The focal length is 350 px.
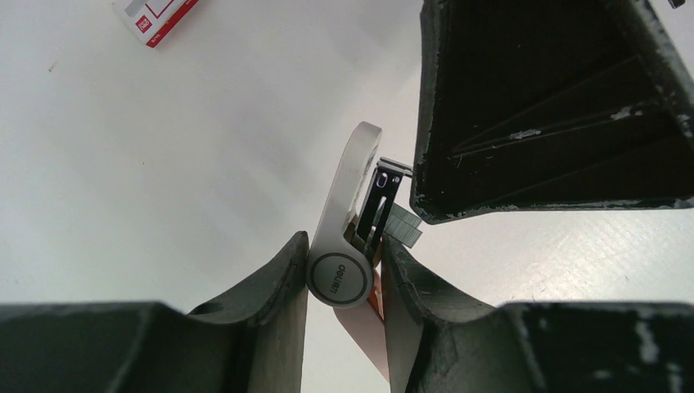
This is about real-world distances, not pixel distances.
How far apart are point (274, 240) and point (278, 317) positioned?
0.19 metres

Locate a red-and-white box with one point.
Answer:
[159, 15]

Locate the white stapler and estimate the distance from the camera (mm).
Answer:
[348, 175], 119 mm

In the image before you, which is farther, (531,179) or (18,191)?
(18,191)

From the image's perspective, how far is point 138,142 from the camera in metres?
0.28

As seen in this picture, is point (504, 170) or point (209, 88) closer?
point (504, 170)

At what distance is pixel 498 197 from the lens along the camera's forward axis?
0.332ft

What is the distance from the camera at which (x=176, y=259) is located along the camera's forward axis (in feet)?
0.91

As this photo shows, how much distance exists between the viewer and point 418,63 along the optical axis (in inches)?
9.42

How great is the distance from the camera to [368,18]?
9.59 inches

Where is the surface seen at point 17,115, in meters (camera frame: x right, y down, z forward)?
(-0.281, -0.071, 0.296)

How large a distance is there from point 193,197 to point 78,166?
10.7 centimetres

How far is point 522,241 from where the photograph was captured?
9.15 inches

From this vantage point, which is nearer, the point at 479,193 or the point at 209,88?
the point at 479,193

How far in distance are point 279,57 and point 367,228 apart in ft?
0.59

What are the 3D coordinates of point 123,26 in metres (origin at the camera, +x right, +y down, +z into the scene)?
(-0.179, -0.137, 0.276)

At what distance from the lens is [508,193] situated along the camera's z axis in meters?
0.10

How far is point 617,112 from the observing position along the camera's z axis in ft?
0.23

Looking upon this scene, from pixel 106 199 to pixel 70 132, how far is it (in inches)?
2.52
